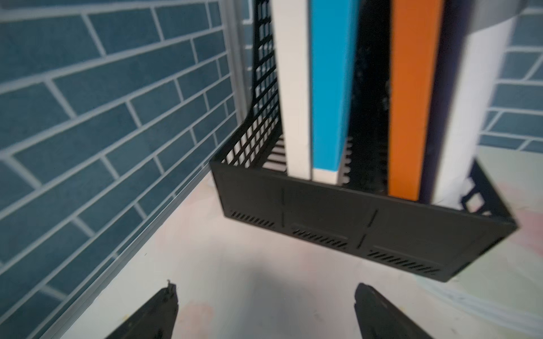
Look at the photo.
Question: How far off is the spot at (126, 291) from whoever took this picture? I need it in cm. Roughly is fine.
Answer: 20

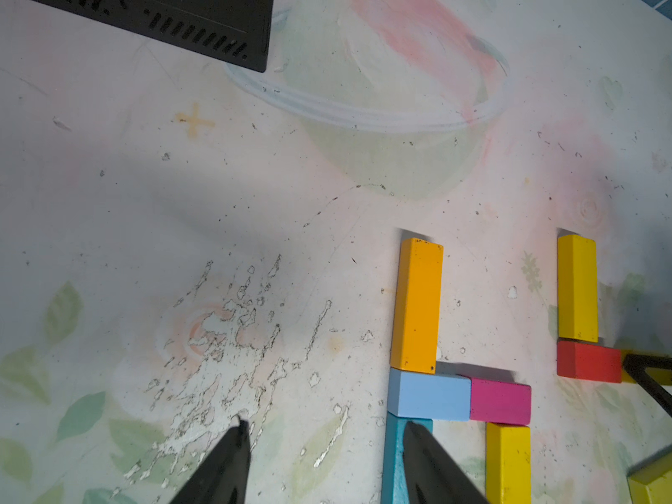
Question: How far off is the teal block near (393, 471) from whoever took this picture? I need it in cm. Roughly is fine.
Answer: 18

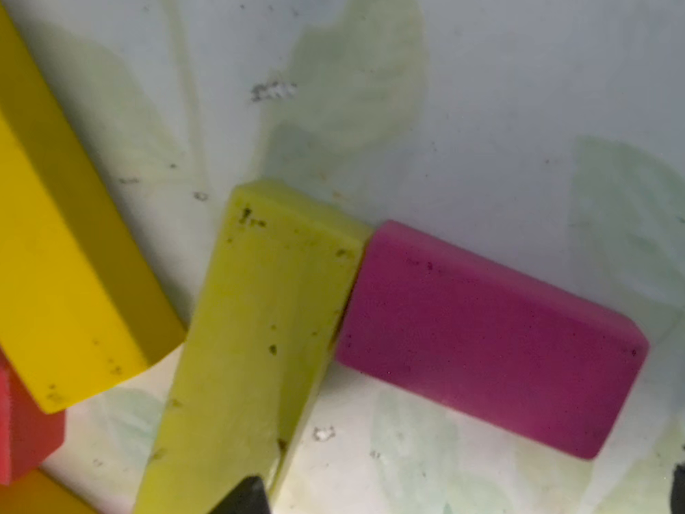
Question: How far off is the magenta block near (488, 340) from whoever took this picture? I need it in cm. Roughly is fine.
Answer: 9

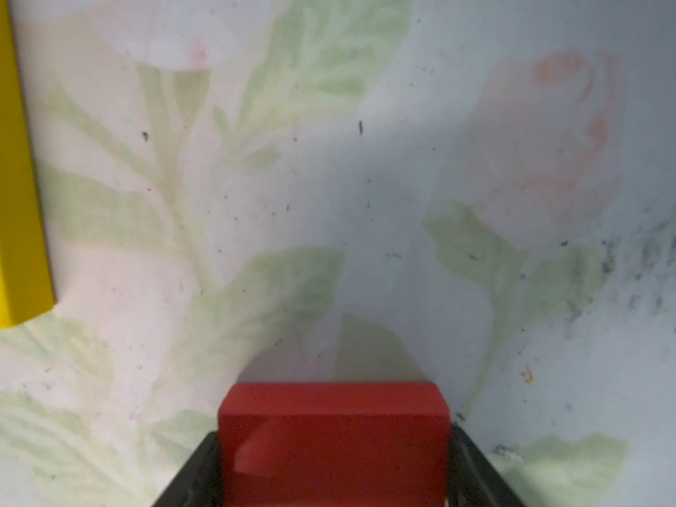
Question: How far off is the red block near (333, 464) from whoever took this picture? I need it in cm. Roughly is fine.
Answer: 8

